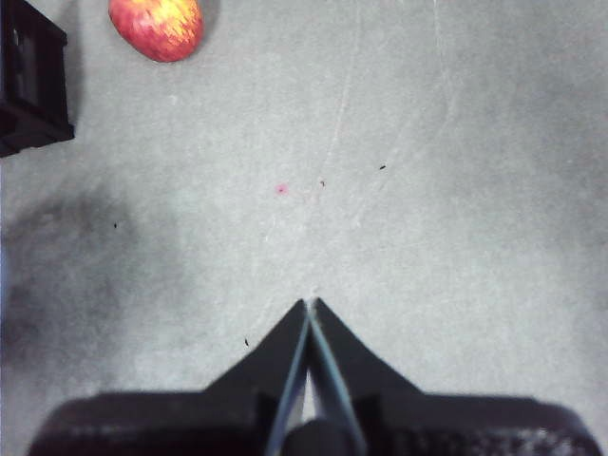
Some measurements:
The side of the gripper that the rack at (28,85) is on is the left.
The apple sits 0.318 m from the gripper's fingertips.
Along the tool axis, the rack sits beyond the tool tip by 0.279 m.
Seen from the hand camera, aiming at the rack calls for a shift up.
